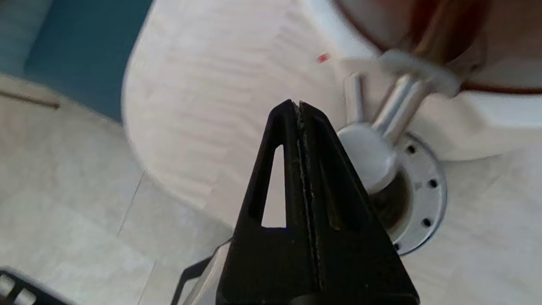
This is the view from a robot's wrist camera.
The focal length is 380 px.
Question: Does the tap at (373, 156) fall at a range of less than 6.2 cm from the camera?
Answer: no

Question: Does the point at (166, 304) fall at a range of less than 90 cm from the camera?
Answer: no

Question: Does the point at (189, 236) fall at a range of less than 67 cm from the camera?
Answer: no

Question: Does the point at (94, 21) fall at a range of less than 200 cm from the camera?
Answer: yes

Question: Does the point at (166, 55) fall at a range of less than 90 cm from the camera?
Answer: yes

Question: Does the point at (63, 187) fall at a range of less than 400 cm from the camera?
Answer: yes

